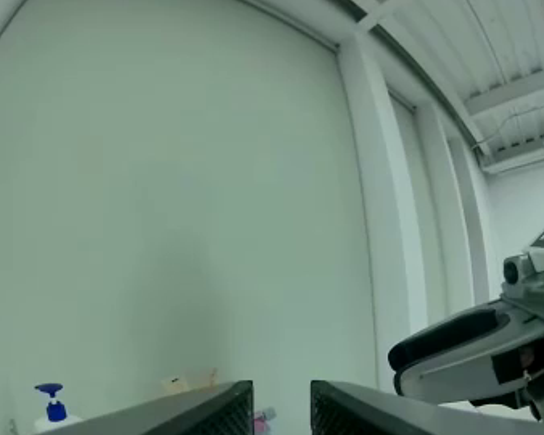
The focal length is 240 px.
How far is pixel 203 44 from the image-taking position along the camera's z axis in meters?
0.880

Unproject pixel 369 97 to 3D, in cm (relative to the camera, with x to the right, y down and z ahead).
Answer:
(51.8, -67.0, 124.3)

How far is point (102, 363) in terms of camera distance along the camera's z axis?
17.38 inches

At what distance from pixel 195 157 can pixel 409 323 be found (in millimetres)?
1075

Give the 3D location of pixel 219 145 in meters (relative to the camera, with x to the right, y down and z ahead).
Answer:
(-0.171, -0.237, 0.796)

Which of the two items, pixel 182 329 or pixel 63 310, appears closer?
pixel 63 310

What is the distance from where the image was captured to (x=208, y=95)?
824 mm

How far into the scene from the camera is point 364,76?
1.278 metres

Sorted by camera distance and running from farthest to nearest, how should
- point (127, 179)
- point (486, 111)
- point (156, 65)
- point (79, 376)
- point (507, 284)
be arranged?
point (486, 111) > point (156, 65) > point (127, 179) > point (79, 376) > point (507, 284)

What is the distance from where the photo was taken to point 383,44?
5.031ft

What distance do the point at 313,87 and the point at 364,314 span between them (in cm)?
113.3

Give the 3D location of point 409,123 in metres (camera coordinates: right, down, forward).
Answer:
(1.130, -0.824, 1.856)

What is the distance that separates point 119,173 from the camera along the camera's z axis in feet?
1.967

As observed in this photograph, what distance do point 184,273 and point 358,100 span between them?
1.266m

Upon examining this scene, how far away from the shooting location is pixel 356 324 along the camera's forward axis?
932mm

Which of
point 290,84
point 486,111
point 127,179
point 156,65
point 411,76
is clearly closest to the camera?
point 127,179

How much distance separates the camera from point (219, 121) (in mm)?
821

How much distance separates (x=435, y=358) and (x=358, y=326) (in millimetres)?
943

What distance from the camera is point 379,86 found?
1315 mm

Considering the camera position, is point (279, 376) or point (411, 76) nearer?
point (279, 376)

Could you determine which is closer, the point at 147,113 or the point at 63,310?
the point at 63,310

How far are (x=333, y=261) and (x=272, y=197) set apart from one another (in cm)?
36.0

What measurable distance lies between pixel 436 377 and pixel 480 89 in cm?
309.7
